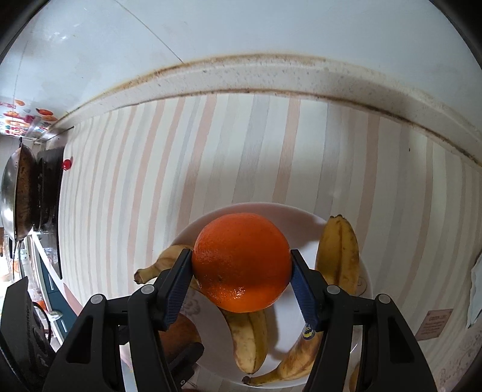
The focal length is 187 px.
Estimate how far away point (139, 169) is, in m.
0.217
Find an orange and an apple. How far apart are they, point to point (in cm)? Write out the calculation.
Orange: pixel (241, 262), depth ≈ 9.1 cm
Apple: pixel (180, 335), depth ≈ 11.6 cm
Offset in the image plane ≈ 8.8 cm
Depth offset = 11.6 − 9.1 = 2.5 cm
Distance = √(offset in the image plane² + depth offset²) = √(8.8² + 2.5²) = 9.1 cm
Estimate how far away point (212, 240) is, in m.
0.099
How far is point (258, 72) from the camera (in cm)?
14.0
